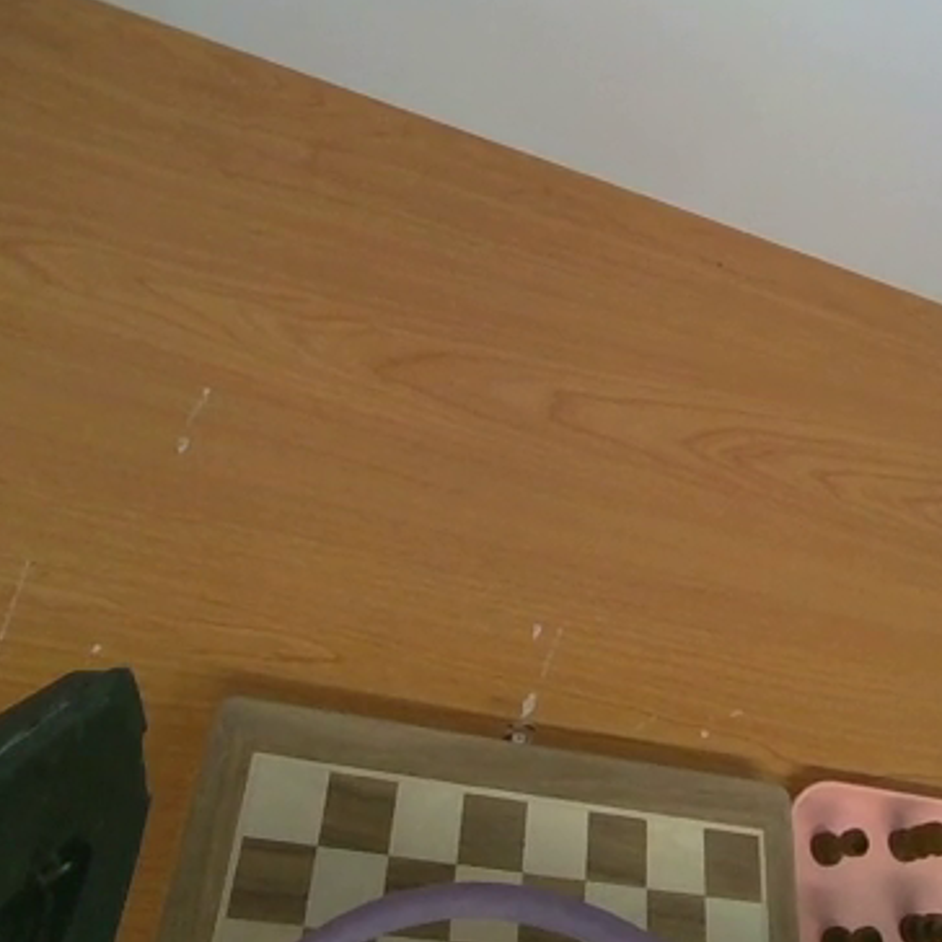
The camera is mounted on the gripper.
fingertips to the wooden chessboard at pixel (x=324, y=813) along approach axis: 9 inches
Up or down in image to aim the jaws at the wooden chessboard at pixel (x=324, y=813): down
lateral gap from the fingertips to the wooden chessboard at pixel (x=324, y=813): 4 inches to the left
